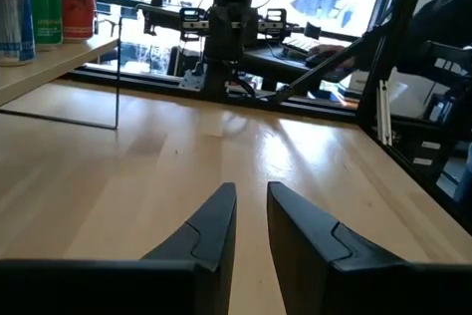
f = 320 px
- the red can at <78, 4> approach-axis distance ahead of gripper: 0.30m.
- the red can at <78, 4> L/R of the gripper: Left.
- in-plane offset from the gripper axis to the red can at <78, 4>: 0.17m left, 0.08m up.
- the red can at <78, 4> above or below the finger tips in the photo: Above.
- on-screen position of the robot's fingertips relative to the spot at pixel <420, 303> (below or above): Above.
